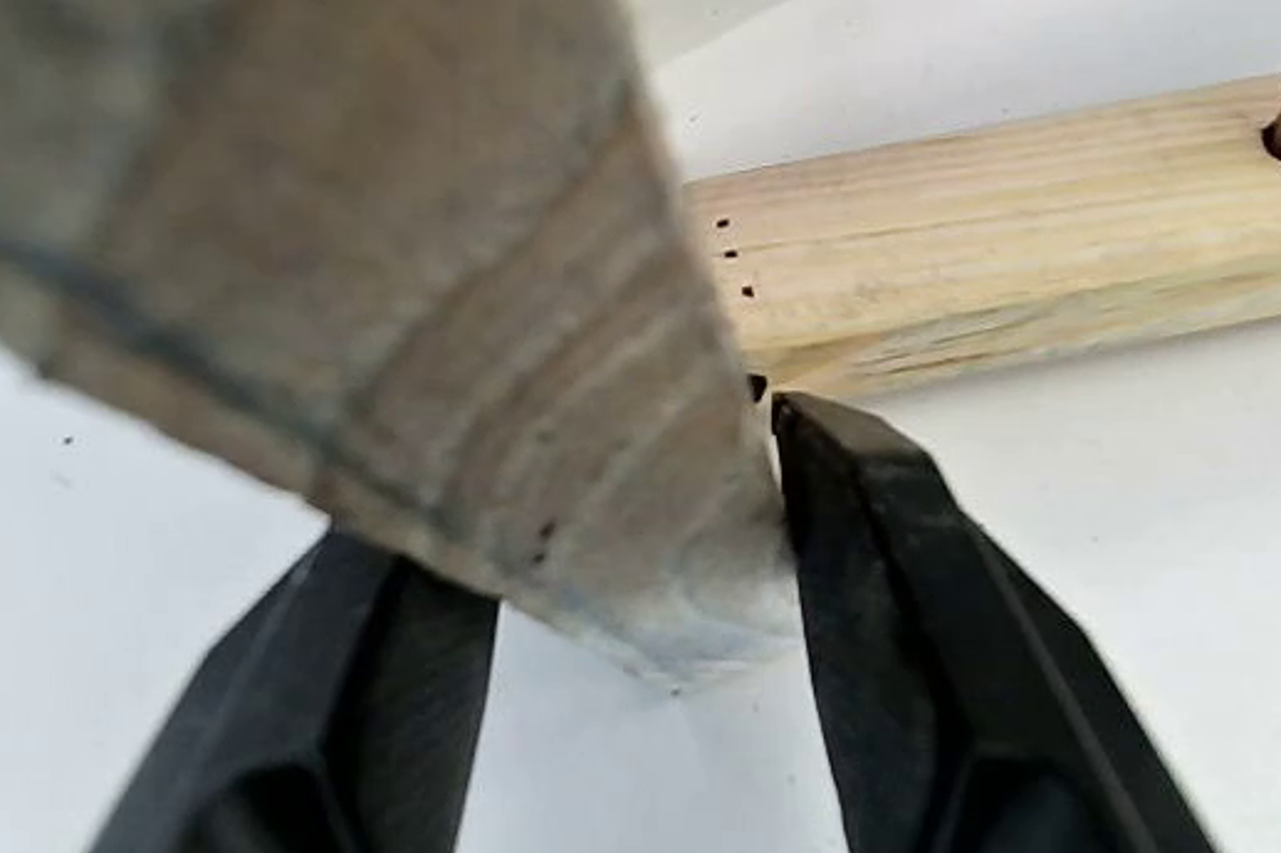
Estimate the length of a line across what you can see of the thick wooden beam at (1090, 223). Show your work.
Physical size ≈ 4.0 cm
Edges: (1071, 115), (1112, 344)
Apparent size = √((1112 - 1071)² + (344 - 115)²) = 233 px
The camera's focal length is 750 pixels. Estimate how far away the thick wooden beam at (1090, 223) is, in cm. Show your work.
Depth = focal length · physical size / apparent size = 750 · 4.0 / 233 = 12.9 cm
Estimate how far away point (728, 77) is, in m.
0.204
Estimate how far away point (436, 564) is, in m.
0.069
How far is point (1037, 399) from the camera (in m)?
0.133
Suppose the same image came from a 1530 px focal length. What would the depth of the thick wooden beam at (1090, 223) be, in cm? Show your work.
Depth = focal length · physical size / apparent size = 1530 · 4.0 / 233 = 26.3 cm
